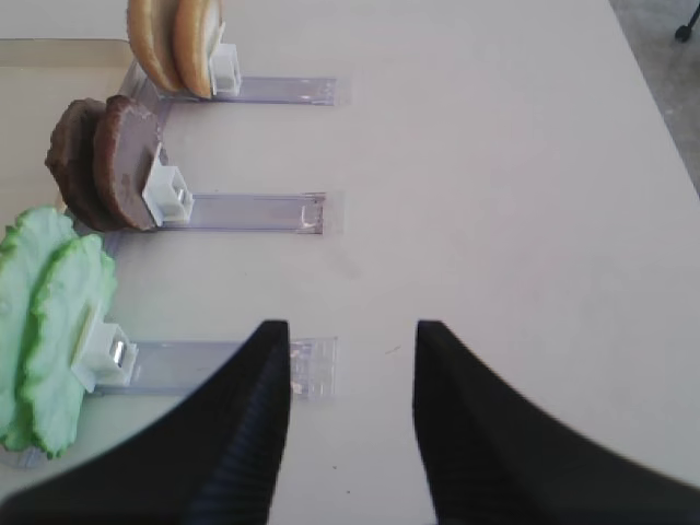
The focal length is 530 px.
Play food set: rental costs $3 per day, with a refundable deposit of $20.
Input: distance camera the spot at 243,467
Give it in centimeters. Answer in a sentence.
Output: Along the camera's viewing axis, the spot at 243,467 is 7.3 centimeters out.
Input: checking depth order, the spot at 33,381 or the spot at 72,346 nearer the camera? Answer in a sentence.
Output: Between the spot at 33,381 and the spot at 72,346, the lens is nearest to the spot at 33,381.
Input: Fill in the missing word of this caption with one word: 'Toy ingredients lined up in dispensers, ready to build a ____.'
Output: Burger
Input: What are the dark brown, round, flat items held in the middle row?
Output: Toy burger patties
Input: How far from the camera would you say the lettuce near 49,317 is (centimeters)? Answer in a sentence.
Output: Looking through the camera, the lettuce near 49,317 is about 23.1 centimeters away.
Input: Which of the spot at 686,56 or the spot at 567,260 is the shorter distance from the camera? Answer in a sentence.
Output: Comparing the spot at 686,56 with the spot at 567,260, the nearer to the camera is the spot at 567,260.
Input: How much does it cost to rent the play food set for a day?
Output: Renting the play food set costs $3 per day.
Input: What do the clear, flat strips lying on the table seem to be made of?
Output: They seem to be made of transparent plastic.
